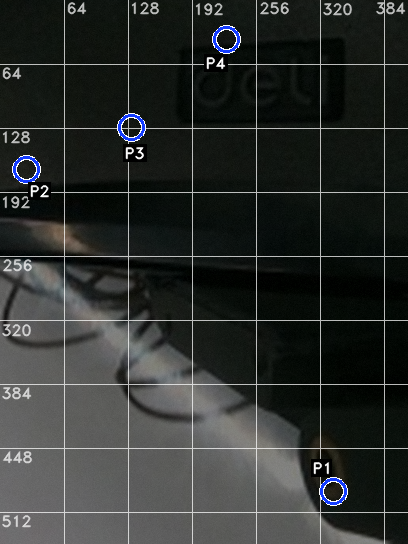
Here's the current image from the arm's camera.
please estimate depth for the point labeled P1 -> 6.9 cm.
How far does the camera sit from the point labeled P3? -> 8.2 cm.
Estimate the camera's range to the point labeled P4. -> 7.7 cm.
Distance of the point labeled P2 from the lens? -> 8.7 cm.
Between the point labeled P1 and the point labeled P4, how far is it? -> 4.8 cm.
